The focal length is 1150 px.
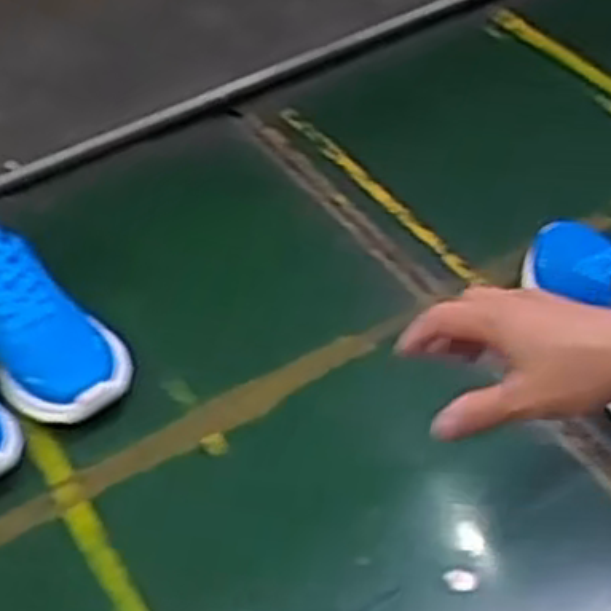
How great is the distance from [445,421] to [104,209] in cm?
50.1

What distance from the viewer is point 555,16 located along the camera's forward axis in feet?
4.701

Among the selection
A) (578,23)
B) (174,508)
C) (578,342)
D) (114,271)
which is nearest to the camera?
(578,342)

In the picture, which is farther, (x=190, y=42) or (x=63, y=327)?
(x=190, y=42)

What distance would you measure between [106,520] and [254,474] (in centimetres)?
11.3

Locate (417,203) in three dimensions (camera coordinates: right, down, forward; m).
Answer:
(0.112, -0.103, 1.148)

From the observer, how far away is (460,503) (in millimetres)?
841

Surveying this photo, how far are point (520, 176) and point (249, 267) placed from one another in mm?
310

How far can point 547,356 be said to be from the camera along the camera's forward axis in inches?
21.50

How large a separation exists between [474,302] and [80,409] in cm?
42.0

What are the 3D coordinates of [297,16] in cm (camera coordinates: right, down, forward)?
(-0.9, -33.5, 131.9)

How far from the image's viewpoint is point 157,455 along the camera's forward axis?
2.953 feet

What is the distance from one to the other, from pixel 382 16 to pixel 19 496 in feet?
2.340

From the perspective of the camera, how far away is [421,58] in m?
1.264

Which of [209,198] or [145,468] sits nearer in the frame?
[145,468]

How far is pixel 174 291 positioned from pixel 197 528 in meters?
0.244

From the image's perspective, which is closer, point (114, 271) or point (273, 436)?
point (273, 436)

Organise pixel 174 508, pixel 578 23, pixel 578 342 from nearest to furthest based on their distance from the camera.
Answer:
1. pixel 578 342
2. pixel 174 508
3. pixel 578 23

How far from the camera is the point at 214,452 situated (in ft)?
2.943

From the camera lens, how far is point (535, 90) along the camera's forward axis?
47.23 inches

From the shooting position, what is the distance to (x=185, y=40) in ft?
4.379

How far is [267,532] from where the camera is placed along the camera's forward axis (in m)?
0.832

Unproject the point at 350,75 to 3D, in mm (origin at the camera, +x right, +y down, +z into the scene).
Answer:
(49, -253, 1252)
